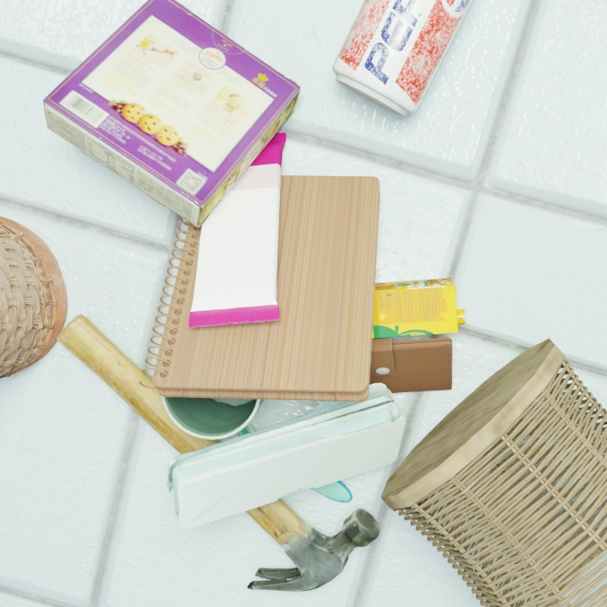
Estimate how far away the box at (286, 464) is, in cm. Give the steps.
Edges: (174, 503), (405, 417)
Physical span ≈ 20.4 cm
Span in pixels = √((405 − 174)² + (503 − 417)²) = 246 px
Focal length ≈ 770 px
Depth = focal length × physical span / span in pixels = 770 × 20.4 / 246 = 63.9 cm
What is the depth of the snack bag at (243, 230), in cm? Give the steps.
Edges: (276, 133), (269, 321)
Physical span ≈ 15.3 cm
Span in pixels = √((276 − 269)² + (321 − 133)²) = 188 px
Depth = focal length × physical span / span in pixels = 770 × 15.3 / 188 = 62.7 cm
